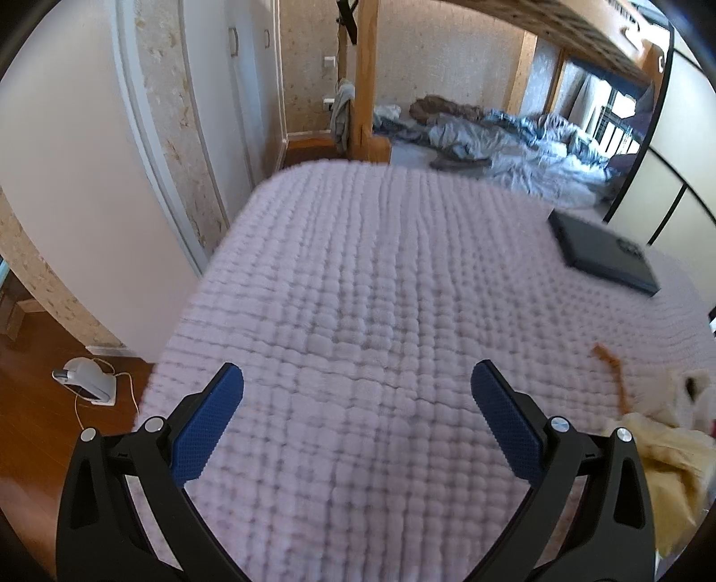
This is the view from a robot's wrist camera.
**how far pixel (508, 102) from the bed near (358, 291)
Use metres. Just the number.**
3.117

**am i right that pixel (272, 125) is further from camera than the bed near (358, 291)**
Yep.

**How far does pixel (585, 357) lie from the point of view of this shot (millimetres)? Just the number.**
128

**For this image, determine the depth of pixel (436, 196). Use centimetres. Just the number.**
21.5

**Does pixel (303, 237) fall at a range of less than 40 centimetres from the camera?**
Yep.

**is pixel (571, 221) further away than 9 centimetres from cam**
Yep.

